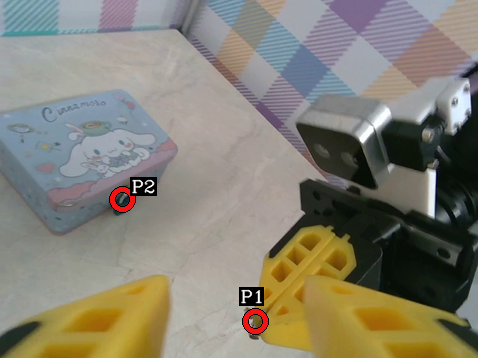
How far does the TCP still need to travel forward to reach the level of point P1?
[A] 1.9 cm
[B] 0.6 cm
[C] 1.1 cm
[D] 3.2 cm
[D] 3.2 cm

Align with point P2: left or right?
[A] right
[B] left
[B] left

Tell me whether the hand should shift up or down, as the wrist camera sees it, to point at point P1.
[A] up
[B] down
[B] down

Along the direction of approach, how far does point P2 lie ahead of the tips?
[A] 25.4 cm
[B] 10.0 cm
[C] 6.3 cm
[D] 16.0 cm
[A] 25.4 cm

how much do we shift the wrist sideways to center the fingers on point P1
right by 1.0 cm

